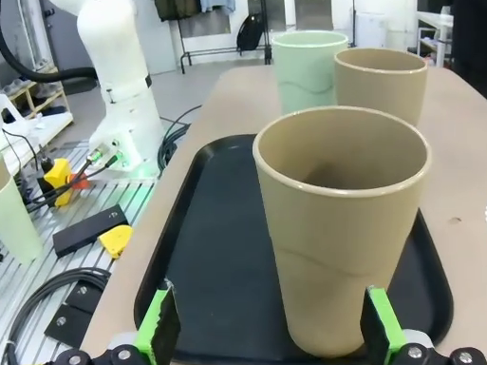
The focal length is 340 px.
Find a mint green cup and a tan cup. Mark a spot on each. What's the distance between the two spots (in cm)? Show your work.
Mint green cup: at (303, 53), depth ≈ 32.8 cm
Tan cup: at (343, 171), depth ≈ 21.3 cm
Difference in the image plane ≈ 13.2 cm
Depth difference = 32.8 - 21.3 = 11.5 cm
Straight-line distance = √(difference in the image plane² + depth difference²) = √(13.2² + 11.5²) = 17.5 cm
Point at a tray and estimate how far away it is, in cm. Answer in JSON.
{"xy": [215, 252], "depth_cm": 32.9}
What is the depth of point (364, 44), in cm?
356.9
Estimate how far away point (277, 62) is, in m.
0.357
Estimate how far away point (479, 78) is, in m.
1.748
